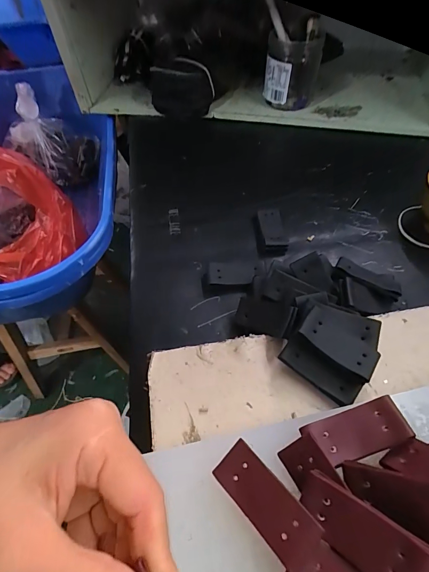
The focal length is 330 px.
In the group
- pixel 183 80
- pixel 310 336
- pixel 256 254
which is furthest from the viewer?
pixel 183 80

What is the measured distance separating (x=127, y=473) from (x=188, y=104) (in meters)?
0.55

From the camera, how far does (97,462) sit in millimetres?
127

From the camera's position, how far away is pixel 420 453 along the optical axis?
0.20 meters

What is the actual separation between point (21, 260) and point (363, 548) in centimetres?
43.3

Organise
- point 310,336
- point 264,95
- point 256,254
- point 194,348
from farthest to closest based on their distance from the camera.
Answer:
point 264,95 → point 256,254 → point 194,348 → point 310,336

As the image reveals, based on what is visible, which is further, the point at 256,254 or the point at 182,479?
the point at 256,254

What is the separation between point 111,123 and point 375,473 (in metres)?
0.63

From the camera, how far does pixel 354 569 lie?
164 mm

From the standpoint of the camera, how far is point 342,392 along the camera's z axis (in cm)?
24.5

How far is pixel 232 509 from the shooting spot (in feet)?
0.63

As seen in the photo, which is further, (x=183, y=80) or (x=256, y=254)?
(x=183, y=80)

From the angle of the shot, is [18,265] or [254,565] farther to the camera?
[18,265]

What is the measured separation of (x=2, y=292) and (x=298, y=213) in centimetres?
36.2

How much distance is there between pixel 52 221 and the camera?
472 millimetres

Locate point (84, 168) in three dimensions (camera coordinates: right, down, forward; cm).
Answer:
(-27.7, -24.9, 70.6)

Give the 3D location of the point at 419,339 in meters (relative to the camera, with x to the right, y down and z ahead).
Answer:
(0.174, 0.045, 0.281)

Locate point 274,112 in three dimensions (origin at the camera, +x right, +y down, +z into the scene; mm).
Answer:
(101, -291, 555)

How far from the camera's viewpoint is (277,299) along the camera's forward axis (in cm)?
29.9

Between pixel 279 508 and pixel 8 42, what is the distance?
74.45 inches

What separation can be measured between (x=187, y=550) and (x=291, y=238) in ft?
0.99

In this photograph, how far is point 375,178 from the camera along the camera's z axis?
0.45 m

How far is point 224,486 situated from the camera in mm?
197
